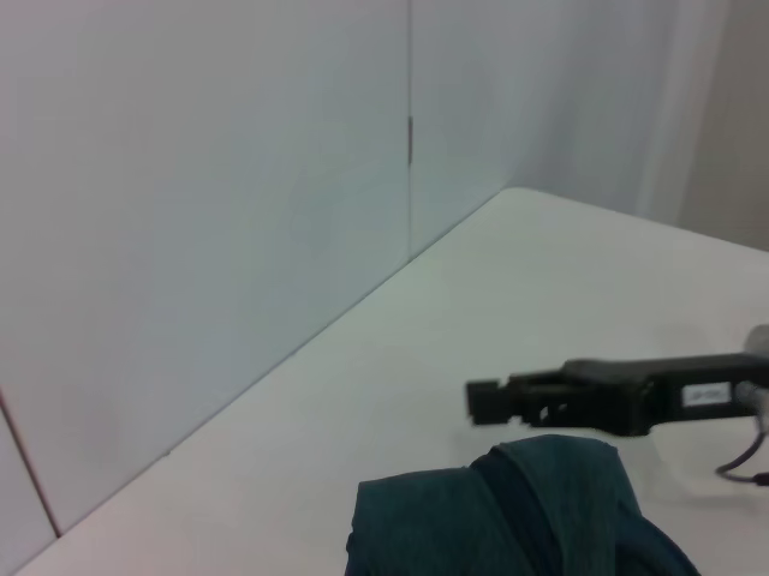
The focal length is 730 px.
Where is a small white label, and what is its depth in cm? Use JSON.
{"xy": [707, 394], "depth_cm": 38.9}
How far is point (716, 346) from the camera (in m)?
0.604
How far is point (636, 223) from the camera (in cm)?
76.1
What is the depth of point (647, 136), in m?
1.208
